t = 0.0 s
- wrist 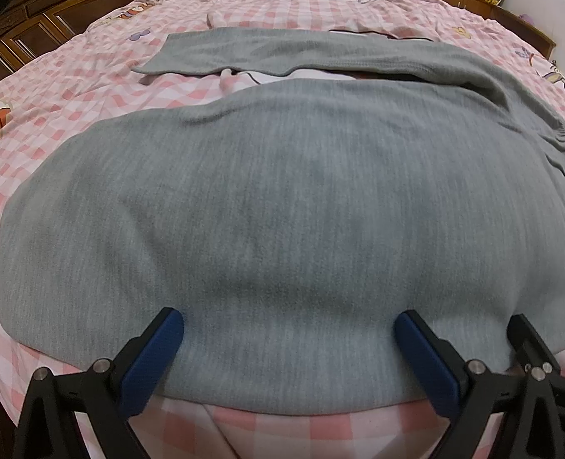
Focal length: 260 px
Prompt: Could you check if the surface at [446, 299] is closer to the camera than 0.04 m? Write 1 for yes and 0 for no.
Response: 0

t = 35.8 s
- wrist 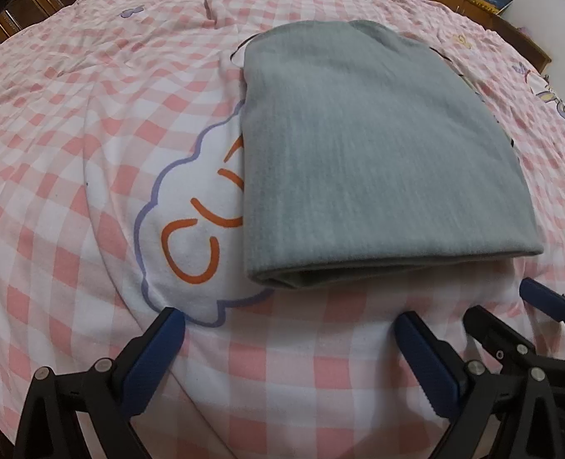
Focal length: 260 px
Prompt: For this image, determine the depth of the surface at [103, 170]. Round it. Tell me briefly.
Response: That's 0.11 m.

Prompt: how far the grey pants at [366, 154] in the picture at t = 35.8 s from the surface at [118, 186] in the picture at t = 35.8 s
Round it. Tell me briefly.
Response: Somewhere around 0.11 m.

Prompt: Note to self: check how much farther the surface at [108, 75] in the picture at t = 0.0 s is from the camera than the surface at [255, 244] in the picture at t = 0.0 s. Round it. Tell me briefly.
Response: About 0.15 m further away.

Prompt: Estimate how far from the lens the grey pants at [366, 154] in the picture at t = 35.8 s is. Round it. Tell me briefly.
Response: Around 0.10 m.

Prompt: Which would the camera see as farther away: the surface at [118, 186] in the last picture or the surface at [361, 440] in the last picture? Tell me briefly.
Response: The surface at [118, 186] in the last picture, I'd say.

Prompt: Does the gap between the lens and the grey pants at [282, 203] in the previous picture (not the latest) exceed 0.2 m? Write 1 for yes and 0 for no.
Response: 0

